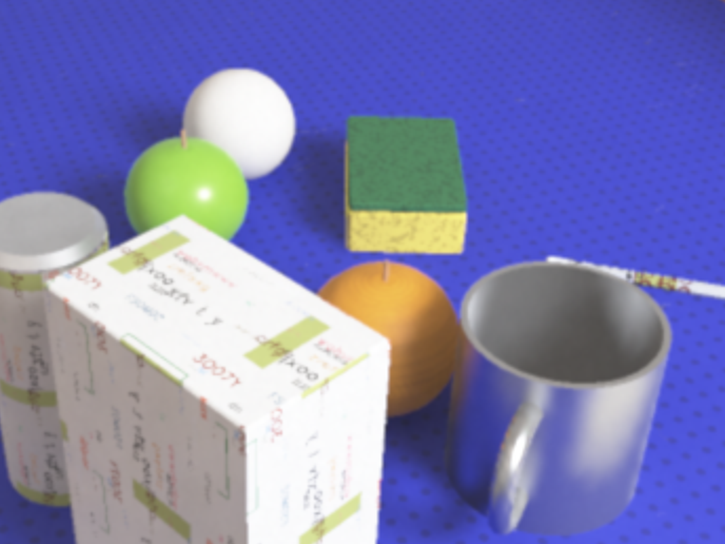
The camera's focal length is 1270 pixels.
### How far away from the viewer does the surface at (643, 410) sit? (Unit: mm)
527 mm, roughly.

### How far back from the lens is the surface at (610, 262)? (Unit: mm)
The camera is 725 mm from the surface at (610, 262).

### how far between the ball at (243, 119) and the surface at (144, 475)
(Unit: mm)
They're about 351 mm apart.

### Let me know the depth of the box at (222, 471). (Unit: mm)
Approximately 381 mm.

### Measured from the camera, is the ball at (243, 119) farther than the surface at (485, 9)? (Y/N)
N.

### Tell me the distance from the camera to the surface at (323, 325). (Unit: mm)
Maybe 403 mm.

